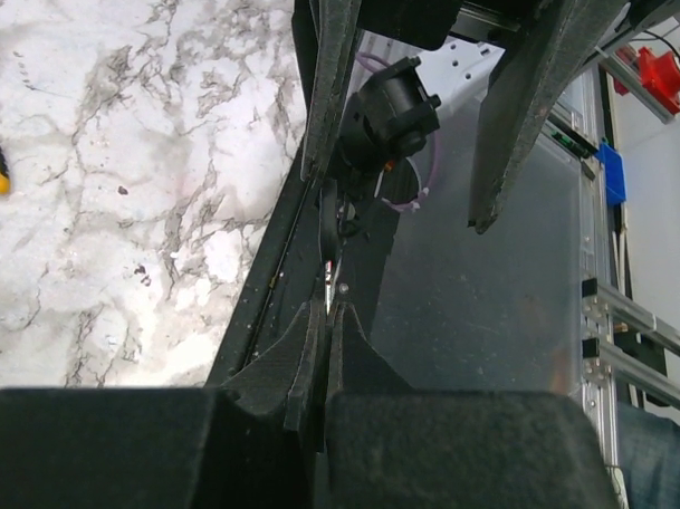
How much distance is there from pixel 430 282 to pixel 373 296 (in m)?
0.094

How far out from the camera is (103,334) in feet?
1.212

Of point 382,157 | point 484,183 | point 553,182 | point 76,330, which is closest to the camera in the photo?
point 484,183

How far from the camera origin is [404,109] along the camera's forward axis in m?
0.447

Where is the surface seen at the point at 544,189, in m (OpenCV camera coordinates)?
(0.368, -0.118, 0.778)

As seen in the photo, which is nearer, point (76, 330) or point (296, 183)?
point (76, 330)

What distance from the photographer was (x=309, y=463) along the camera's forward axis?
93 mm

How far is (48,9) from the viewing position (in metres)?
0.436

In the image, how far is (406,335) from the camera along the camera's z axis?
52.2 centimetres

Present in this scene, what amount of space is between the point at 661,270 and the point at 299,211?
2.324 m

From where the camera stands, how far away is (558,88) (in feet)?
0.413

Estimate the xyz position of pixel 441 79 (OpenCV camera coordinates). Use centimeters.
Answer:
(10.3, -17.6, 43.9)

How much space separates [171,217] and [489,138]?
14.02 inches

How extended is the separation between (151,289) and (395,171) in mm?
353

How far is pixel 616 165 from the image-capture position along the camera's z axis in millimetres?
2594

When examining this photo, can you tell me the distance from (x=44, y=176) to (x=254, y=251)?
197mm

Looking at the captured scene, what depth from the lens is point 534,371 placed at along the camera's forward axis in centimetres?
61.4

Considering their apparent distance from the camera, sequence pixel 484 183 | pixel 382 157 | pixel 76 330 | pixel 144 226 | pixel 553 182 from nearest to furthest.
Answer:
pixel 484 183 → pixel 76 330 → pixel 144 226 → pixel 382 157 → pixel 553 182

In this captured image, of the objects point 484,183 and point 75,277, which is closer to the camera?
point 484,183

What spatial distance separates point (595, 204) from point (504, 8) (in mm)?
815

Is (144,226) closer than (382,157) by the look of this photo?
Yes

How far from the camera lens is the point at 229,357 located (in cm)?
41.7

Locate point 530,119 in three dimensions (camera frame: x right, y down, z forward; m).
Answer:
(0.057, -0.040, 0.128)
